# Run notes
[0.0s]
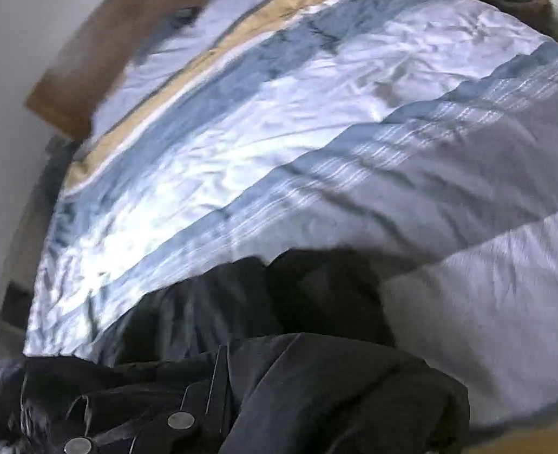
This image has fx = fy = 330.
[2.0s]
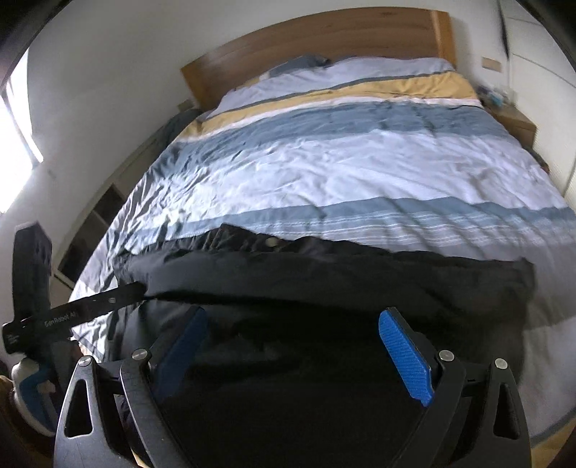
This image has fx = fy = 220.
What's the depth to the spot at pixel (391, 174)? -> 45.2cm.
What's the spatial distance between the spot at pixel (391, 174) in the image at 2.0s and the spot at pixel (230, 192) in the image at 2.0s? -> 42.8cm.
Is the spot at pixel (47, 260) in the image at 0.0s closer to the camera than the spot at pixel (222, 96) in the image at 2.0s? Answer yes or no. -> Yes.
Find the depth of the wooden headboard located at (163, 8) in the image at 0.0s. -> 129.8cm.
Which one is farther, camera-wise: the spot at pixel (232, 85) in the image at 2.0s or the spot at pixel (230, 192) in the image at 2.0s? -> The spot at pixel (232, 85) in the image at 2.0s.
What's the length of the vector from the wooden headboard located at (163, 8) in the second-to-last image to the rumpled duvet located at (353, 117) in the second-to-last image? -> 133.8cm.
